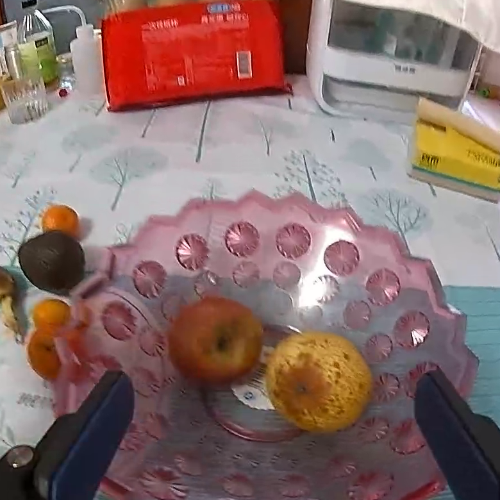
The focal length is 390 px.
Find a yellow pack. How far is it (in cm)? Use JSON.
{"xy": [459, 158], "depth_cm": 43.7}
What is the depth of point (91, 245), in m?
0.367
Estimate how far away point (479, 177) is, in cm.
44.4
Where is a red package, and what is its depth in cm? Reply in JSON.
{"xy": [194, 54], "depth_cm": 51.8}
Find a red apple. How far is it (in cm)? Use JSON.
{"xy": [217, 339], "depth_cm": 24.7}
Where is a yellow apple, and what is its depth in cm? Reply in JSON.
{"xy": [317, 381], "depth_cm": 23.1}
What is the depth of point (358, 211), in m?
0.427
